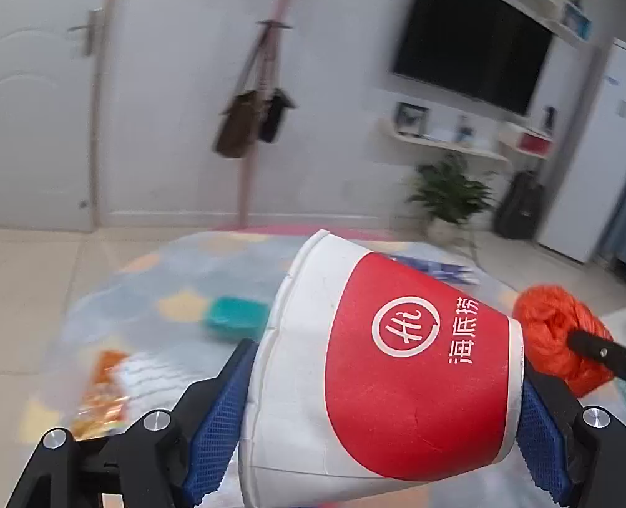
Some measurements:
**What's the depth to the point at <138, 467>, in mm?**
60 mm

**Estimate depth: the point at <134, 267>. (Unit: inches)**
14.8 in

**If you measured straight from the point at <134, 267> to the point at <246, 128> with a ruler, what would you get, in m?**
1.124 m

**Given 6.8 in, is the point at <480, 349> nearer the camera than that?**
Yes

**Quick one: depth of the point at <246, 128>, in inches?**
54.6 in

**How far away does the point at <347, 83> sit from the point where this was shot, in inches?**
66.8 in

